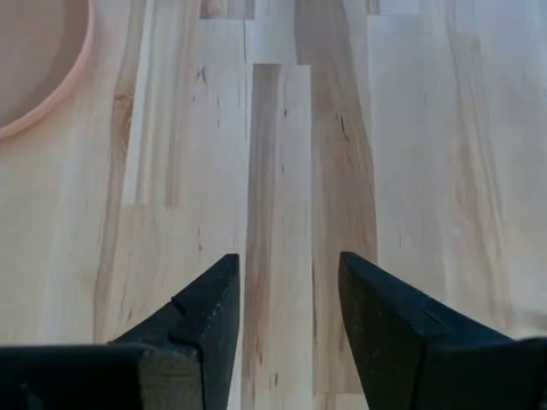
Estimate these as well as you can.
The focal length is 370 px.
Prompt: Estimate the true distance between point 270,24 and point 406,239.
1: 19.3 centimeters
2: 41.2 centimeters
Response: 1

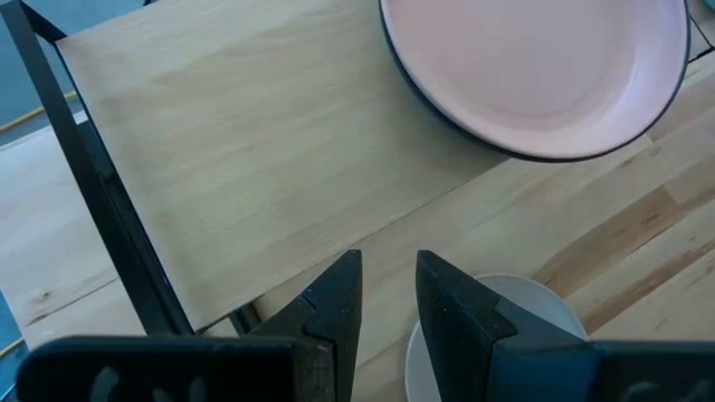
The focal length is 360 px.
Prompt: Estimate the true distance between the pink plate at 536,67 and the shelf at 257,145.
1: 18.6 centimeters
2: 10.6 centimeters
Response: 1

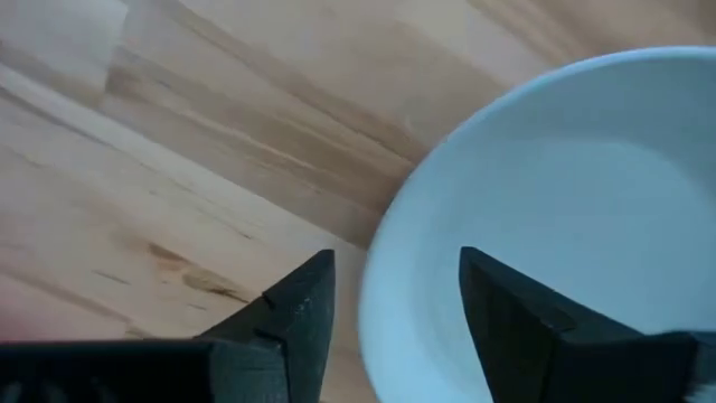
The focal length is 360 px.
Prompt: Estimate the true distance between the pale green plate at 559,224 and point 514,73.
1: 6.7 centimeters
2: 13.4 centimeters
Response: 1

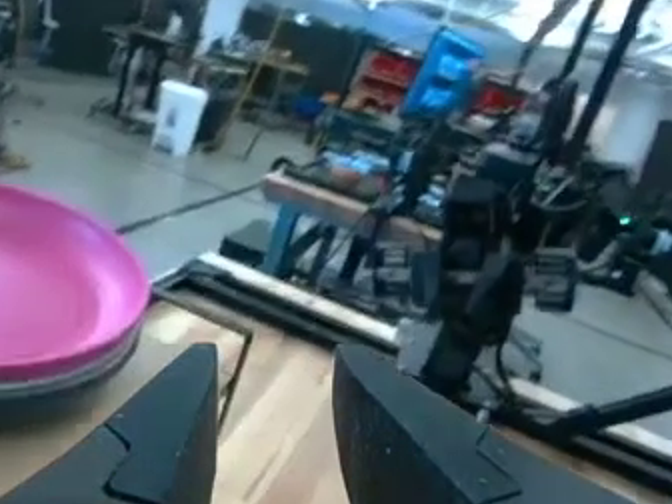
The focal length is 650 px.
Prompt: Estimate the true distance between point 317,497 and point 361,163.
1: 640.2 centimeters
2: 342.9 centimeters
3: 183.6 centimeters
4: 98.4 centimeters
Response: 3

